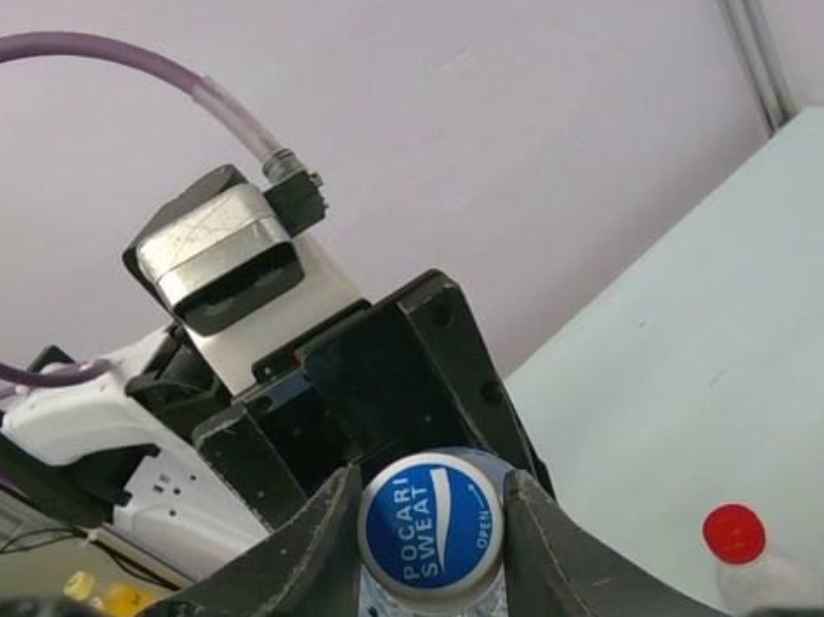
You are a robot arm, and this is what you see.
If this picture were projected onto a translucent screen, which side would the small bottle @ <757, 578> be on for someone watching from behind it: left or right? Answer: left
For the shortest reach from an image edge to the small bottle @ <757, 578>, should the arm enter from the right or left edge? Answer: right
Name the side of the large bottle @ <422, 555> where the red cap @ <734, 534> isn't, right or left. Answer: left
Listing them left to right as the camera sees them, which should I name first, the red cap @ <734, 534> or the large bottle @ <422, 555>? Answer: the large bottle
If the arm drove the camera straight at either of the red cap @ <734, 534> or the large bottle @ <422, 555> at the same speed, which would leave more time to stop before impact? Answer: the red cap
